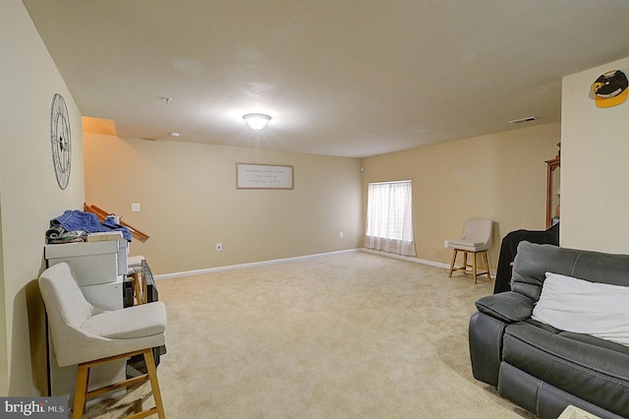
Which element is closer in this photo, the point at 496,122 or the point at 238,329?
the point at 238,329

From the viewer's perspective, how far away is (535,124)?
3.87 metres

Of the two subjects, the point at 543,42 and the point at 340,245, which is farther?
the point at 340,245

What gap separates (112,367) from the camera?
1.91 metres

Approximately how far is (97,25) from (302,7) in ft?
3.77

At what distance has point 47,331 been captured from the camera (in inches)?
67.3

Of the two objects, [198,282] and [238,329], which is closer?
[238,329]

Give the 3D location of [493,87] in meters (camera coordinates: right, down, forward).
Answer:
(1.56, -1.06, 2.54)

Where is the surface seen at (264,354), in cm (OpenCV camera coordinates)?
(-41, 119, 241)

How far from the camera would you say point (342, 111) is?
10.6 ft

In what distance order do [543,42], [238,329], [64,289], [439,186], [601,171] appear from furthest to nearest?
[439,186], [238,329], [601,171], [543,42], [64,289]

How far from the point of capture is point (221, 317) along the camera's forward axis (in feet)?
10.4

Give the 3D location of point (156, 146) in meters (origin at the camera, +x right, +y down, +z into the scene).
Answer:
(-2.48, -1.00, 4.61)

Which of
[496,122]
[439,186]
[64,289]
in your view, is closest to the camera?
[64,289]

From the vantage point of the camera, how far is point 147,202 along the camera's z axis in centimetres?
456

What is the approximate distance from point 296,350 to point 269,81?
2.24 meters

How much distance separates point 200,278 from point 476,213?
14.9 ft

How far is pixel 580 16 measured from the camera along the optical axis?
158 cm

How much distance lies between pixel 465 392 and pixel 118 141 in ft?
16.7

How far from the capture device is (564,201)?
2.44m

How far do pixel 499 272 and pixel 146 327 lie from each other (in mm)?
3324

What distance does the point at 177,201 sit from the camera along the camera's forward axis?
15.7 feet

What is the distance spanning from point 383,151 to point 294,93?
145 inches
